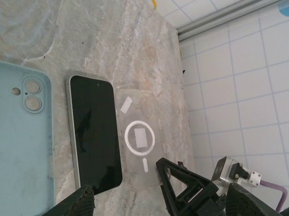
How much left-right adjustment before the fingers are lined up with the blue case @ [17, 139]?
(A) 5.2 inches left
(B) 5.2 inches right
A

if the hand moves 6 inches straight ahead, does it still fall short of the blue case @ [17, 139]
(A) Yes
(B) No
B

